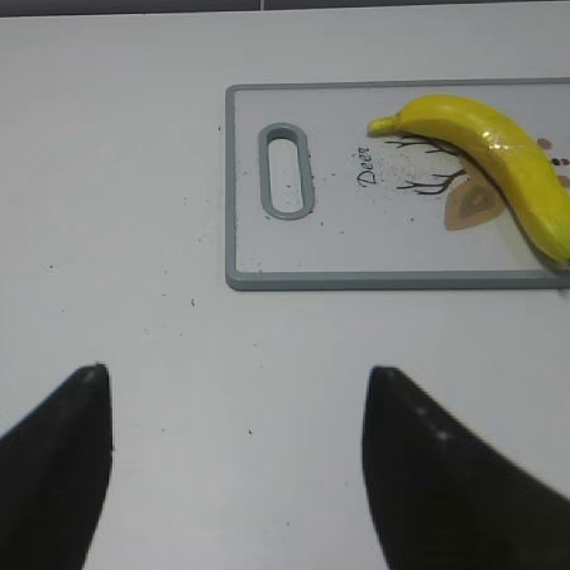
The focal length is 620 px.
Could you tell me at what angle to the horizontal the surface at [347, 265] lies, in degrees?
4
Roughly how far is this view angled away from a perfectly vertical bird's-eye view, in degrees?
37
